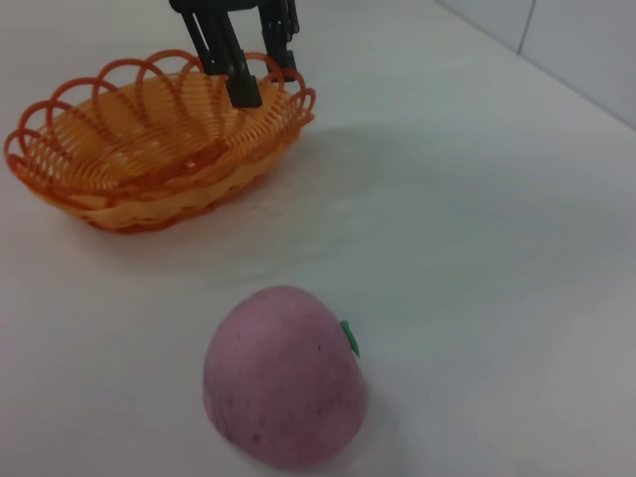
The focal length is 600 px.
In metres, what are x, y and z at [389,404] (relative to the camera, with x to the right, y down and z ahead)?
(0.026, 0.067, 0.245)

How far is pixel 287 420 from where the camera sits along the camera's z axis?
0.206m

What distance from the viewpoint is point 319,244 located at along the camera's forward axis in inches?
12.53

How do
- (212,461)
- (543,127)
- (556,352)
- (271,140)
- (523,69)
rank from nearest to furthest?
(212,461)
(556,352)
(271,140)
(543,127)
(523,69)

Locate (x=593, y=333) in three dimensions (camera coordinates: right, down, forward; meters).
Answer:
(0.126, 0.044, 0.285)

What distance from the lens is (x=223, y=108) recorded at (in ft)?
1.202

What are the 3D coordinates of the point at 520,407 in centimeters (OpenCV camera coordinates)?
(8.0, 6.9, 24.9)

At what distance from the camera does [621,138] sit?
436 millimetres

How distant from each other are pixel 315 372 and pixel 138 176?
189 mm

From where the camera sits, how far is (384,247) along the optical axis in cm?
32.1

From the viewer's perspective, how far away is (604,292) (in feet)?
1.010

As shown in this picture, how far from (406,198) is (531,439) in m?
0.162

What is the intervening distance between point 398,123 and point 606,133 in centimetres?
15.2

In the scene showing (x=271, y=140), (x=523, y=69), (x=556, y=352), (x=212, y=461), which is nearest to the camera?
(x=212, y=461)

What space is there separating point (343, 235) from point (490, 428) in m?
0.129

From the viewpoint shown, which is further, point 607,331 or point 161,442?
point 607,331

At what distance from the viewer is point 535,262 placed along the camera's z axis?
32.2cm

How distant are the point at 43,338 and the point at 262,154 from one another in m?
0.148

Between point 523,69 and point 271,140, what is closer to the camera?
point 271,140

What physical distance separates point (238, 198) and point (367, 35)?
0.912 feet

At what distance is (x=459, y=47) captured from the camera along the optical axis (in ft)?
1.798

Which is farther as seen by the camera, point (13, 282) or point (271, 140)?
point (271, 140)

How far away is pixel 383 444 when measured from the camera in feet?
0.758
